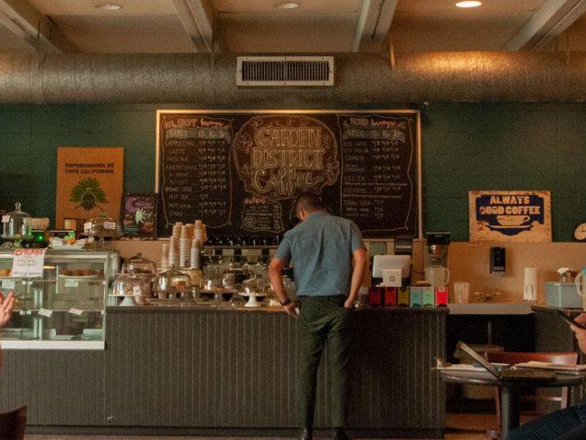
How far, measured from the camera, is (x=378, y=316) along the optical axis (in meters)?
7.31

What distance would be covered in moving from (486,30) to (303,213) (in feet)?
7.50

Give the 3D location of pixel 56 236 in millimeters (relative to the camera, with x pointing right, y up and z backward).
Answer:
(-1942, -137, -8551)

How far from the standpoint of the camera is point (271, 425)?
7.28m

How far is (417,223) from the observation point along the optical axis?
8925 mm

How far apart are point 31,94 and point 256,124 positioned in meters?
2.02

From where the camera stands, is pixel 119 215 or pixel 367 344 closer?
pixel 367 344

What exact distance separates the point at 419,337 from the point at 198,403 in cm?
160

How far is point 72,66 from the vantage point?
7.80 meters

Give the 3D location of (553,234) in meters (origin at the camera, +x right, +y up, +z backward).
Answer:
(2.21, -0.12, -8.91)

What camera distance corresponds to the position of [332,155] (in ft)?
29.4

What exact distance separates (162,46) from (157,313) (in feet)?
8.68

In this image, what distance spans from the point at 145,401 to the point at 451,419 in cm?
253

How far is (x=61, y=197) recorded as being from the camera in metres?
8.99

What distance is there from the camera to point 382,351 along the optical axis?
24.0 feet

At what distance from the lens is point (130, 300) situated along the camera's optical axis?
738 cm

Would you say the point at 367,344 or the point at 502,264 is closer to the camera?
the point at 367,344

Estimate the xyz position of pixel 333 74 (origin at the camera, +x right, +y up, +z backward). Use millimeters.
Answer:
(298, 1077, -7732)

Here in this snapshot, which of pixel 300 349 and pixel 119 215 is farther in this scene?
pixel 119 215

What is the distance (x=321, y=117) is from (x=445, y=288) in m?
2.08

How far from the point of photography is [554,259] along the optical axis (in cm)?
887
